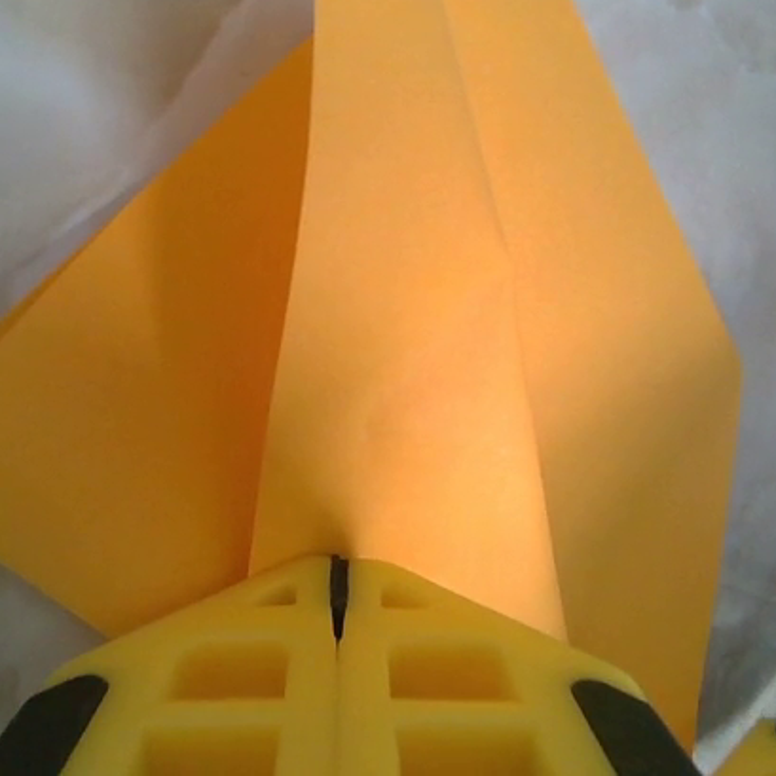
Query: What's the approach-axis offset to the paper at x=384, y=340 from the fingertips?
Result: 0.009 m
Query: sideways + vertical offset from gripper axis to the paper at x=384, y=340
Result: 0.005 m right; 0.032 m up
